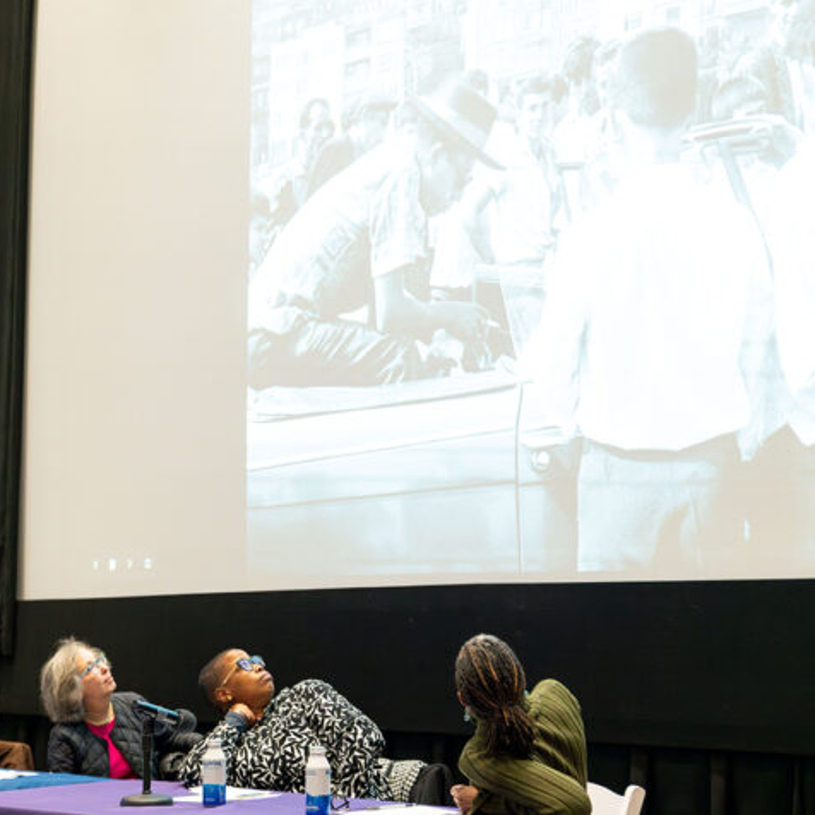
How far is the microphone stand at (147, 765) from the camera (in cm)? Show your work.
Opposite edges: (150, 714), (150, 807)
True span across the view: about 25.3 cm
Span in the image = 807 - 714 = 93 px
Focal length: about 1290 px
Distance from the camera = focal length * true span / span in the image = 1290 * 25.3 / 93 = 350.9 cm
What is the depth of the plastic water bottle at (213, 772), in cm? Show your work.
Opposite edges: (213, 738), (213, 807)
True span across the view: about 18.3 cm
Span in the image = 807 - 738 = 69 px
Distance from the camera = focal length * true span / span in the image = 1290 * 18.3 / 69 = 342.1 cm
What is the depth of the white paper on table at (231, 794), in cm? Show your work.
Opposite edges: (174, 796), (277, 796)
True span across the view: about 29.1 cm
Span in the image = 277 - 174 = 103 px
Distance from the camera = focal length * true span / span in the image = 1290 * 29.1 / 103 = 364.5 cm
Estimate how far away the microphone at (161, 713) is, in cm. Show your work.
Opposite edges: (136, 703), (181, 718)
True span across the view: about 13.1 cm
Span in the image = sqrt((181 - 136)^2 + (718 - 703)^2) = 47 px
Distance from the camera = focal length * true span / span in the image = 1290 * 13.1 / 47 = 359.6 cm
